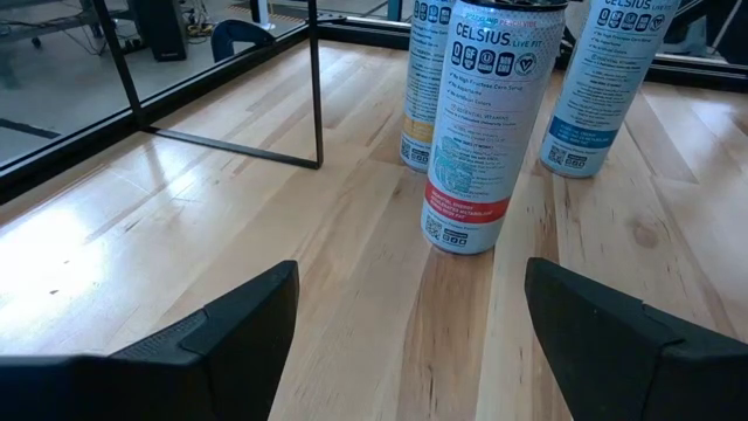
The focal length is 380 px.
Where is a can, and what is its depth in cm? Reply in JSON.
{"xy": [505, 33], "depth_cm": 17.2}
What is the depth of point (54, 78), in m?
2.626
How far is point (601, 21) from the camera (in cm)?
27.6
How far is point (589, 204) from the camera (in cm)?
31.9
